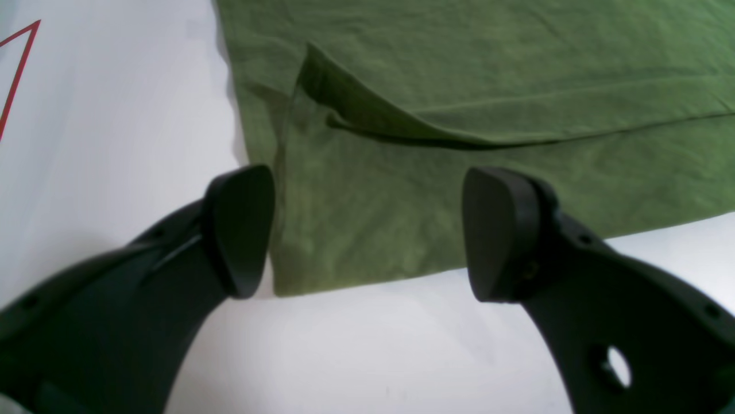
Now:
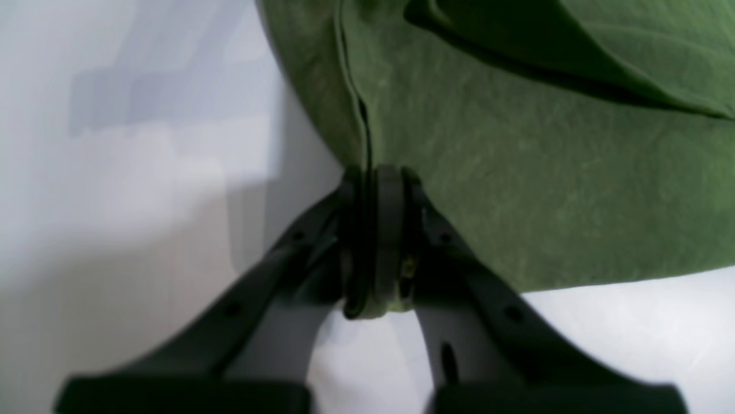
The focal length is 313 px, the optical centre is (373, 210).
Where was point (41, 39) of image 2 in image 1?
[160, 190]
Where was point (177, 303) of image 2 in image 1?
[240, 319]
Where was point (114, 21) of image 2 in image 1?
[195, 173]
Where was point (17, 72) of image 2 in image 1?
[150, 209]
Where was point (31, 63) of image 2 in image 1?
[156, 203]
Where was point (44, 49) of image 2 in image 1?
[162, 195]
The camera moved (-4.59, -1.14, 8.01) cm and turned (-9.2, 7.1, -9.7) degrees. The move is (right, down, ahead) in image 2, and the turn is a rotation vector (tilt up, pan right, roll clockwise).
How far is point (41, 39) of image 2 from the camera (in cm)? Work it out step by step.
In image 1: (160, 190)
Lens distortion: too large to triangulate
Depth: about 11.2 cm
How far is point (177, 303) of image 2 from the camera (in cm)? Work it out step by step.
In image 1: (240, 319)
Lens distortion: small
With the camera's turn undone = (240, 319) rotated by (9.2, -7.1, 9.7) degrees = (184, 243)
Shift in y = 243 - 303 = -60 px
Pixels from centre = 243 - 210 = 33 px
Depth = (focal length * move down - pixels from centre * move ahead) / shift = (313 * (-1.14) - 33 * 8.01) / (-60) = (-356.82 - 264.33) / (-60) = -621.15 / (-60) = 10.4 cm
